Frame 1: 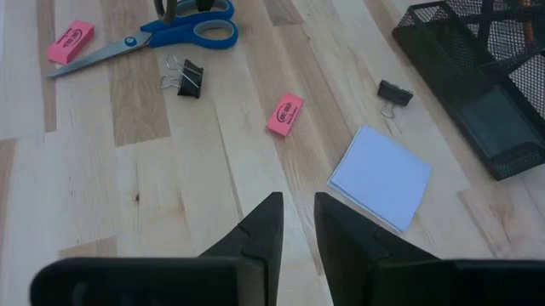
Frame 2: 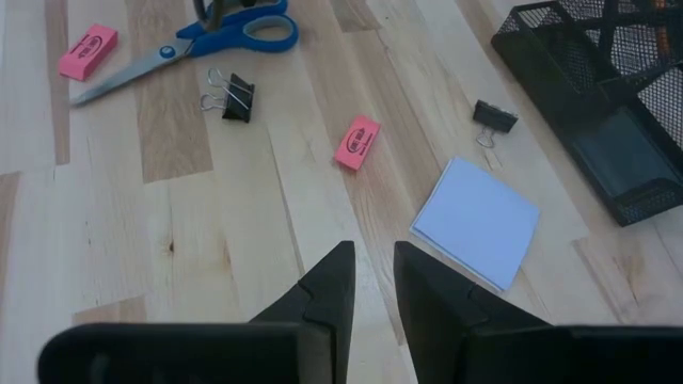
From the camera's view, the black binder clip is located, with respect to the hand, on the left.
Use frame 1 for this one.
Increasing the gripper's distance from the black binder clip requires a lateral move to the right.
